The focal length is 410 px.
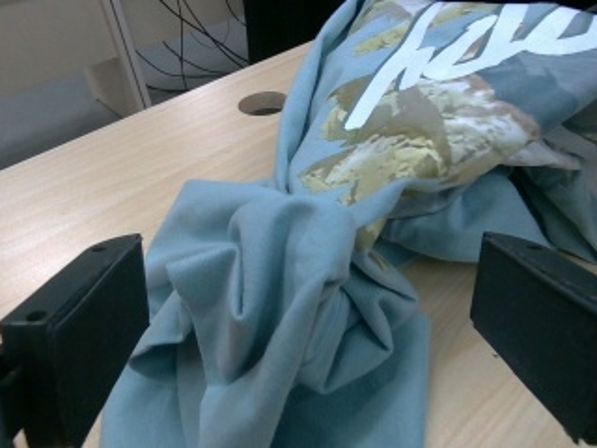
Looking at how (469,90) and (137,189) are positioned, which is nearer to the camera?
(469,90)

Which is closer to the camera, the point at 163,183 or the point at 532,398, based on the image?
the point at 532,398

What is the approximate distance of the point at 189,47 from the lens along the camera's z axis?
164.7 cm

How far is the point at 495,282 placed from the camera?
9.3 centimetres

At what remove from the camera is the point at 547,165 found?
0.170 m

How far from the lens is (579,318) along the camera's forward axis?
2.77 inches

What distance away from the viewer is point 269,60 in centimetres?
46.0

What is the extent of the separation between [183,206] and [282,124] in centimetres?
6.0

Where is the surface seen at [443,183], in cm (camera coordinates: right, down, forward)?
(4.7, -1.3, 13.4)

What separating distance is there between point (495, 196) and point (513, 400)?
8.4 centimetres

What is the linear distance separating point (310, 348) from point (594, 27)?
0.145 m

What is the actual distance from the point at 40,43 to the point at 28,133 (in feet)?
2.249

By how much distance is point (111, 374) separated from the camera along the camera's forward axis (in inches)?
3.04

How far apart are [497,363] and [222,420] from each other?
0.124 meters

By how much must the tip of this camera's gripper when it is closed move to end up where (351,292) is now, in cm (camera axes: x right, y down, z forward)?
(1.6, 1.8, 3.8)

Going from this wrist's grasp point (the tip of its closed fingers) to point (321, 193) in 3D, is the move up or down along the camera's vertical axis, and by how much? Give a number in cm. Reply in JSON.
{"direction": "up", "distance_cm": 1.9}

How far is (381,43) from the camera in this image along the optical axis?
0.572 feet

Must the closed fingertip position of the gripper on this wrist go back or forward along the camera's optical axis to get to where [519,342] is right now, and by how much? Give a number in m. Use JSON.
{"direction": "back", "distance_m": 0.028}

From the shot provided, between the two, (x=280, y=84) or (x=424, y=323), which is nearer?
(x=424, y=323)

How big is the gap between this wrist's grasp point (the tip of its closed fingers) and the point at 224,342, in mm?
41

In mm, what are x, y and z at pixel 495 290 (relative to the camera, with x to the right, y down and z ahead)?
(44, 15, 93)

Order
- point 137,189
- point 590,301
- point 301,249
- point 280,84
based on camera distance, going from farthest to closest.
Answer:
point 280,84
point 137,189
point 301,249
point 590,301

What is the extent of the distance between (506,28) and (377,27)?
0.179 feet

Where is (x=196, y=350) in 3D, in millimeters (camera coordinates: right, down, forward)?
(-39, 48, 153)

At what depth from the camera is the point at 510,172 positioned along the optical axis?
0.195 metres

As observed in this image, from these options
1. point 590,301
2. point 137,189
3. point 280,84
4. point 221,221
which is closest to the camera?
point 590,301

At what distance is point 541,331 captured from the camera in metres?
0.080
